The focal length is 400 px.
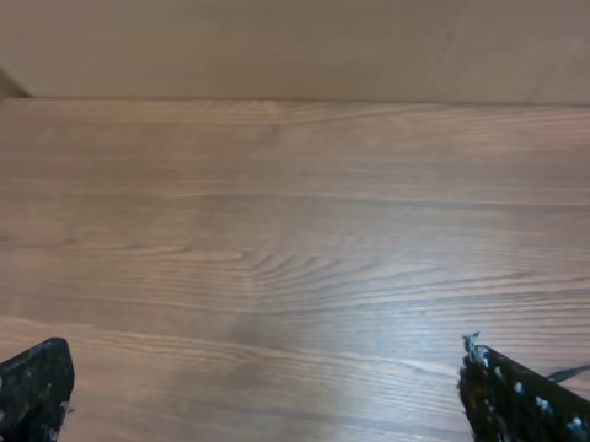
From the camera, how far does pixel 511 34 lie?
496 mm

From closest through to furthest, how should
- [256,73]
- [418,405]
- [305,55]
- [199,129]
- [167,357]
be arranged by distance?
1. [418,405]
2. [167,357]
3. [305,55]
4. [256,73]
5. [199,129]

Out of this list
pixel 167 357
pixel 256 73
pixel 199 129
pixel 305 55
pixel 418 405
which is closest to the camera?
pixel 418 405

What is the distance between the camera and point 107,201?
599 millimetres

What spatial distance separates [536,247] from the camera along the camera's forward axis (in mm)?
532

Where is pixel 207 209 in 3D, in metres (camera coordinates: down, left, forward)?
(-0.017, 0.130, 0.583)

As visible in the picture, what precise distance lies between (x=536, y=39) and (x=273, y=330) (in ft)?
1.592

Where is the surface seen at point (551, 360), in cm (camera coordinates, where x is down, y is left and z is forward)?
(16.4, -30.1, 48.4)

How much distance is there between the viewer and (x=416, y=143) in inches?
23.55

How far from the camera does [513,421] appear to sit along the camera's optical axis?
0.081 meters

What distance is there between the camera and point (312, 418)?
1.565ft

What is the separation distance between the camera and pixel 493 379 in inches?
3.36

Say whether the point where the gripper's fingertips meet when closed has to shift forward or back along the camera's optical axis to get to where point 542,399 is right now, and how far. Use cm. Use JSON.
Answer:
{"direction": "back", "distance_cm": 2.4}

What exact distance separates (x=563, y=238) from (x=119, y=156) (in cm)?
64.8

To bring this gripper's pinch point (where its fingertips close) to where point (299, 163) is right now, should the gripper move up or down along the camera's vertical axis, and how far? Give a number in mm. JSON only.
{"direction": "up", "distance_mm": 119}

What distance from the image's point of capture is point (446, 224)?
1.811ft

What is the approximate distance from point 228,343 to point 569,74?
0.575m

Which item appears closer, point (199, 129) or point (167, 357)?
point (167, 357)

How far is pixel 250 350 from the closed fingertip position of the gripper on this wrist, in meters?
0.438

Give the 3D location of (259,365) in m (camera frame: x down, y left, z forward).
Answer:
(0.182, 0.045, 0.502)

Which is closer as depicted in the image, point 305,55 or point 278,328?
point 278,328

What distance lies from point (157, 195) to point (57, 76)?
0.902 feet

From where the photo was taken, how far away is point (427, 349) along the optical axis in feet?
1.629

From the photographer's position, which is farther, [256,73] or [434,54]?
[256,73]

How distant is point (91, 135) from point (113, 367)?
0.376 metres

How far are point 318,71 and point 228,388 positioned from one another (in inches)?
17.72

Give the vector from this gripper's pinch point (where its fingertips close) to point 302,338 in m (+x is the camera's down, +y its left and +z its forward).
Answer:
(0.116, -0.016, 0.416)
